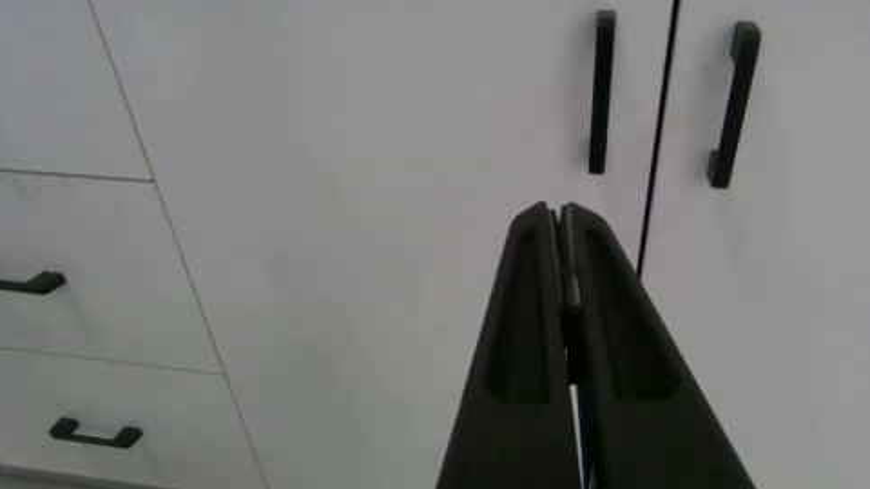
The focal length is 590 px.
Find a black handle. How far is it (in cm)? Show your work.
Pixel: (747, 35)
Endpoints: (717, 188), (749, 22)
Size in pixels = sqrt((749 - 717)^2 + (188 - 22)^2) = 169 px
True size: about 10.1 cm
Depth = focal length * true size / size in pixels = 590 * 10.1 / 169 = 35.3 cm
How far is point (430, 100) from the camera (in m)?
0.406
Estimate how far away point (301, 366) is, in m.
0.570
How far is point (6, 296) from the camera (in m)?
0.585
